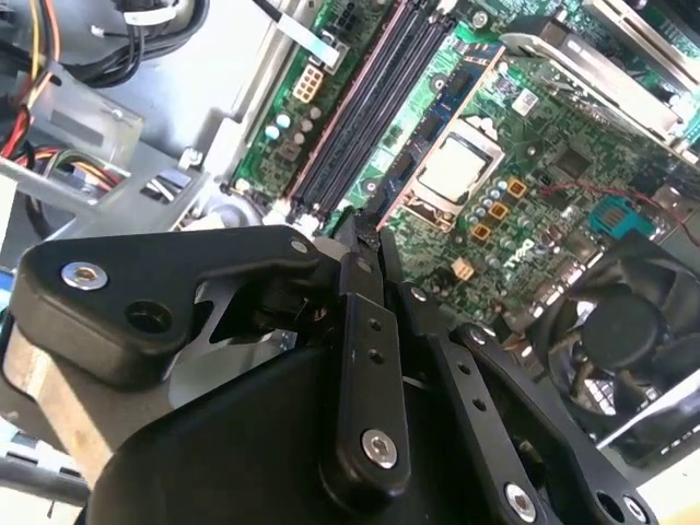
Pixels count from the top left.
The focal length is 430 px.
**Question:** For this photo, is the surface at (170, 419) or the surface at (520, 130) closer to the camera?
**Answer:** The surface at (170, 419)

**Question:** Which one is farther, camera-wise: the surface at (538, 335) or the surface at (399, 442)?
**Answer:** The surface at (538, 335)

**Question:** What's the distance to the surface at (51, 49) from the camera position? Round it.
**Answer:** 0.21 metres

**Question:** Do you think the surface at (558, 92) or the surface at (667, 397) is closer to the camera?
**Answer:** The surface at (667, 397)

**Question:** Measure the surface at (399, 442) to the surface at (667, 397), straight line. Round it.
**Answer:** 0.19 metres

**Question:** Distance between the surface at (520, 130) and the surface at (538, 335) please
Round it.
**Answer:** 0.13 metres

